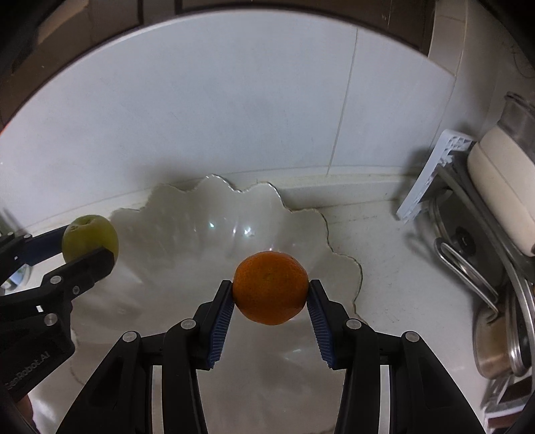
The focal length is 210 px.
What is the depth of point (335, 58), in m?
0.140
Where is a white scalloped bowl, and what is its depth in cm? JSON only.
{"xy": [270, 382], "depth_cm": 15.0}
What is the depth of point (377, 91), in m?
0.172
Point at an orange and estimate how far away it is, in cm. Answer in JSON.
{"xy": [270, 285], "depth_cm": 10.3}
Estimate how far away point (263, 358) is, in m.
0.167
